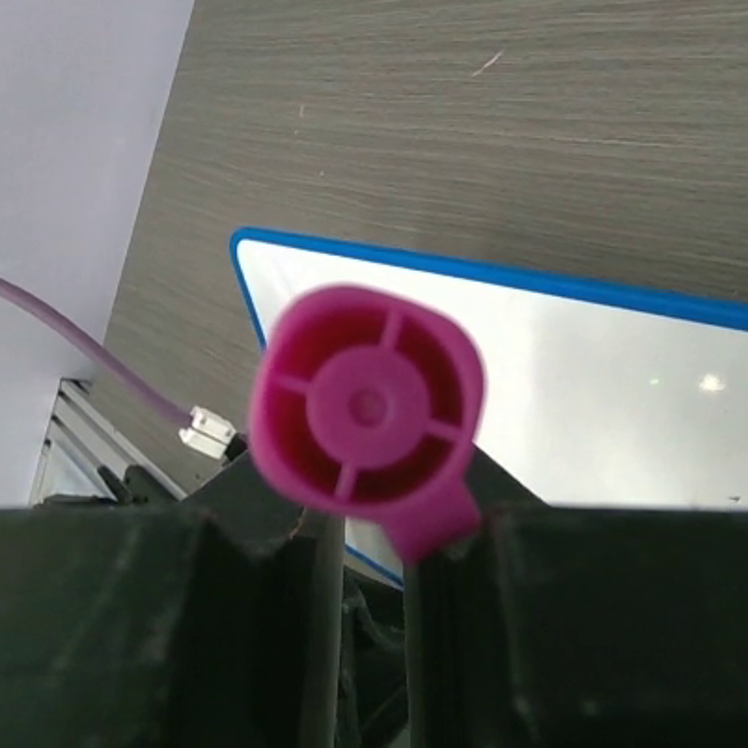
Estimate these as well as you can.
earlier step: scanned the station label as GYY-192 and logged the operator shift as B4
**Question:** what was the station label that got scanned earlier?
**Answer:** GYY-192

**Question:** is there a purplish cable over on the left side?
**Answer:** yes, a purplish cable comes in from the left.

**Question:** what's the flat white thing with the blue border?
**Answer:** looks like a whiteboard

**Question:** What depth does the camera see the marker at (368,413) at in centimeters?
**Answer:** Approx. 6.4 cm.

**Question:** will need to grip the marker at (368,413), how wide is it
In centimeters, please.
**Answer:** Approx. 2.0 cm.

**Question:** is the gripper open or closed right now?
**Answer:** closed around a pink object

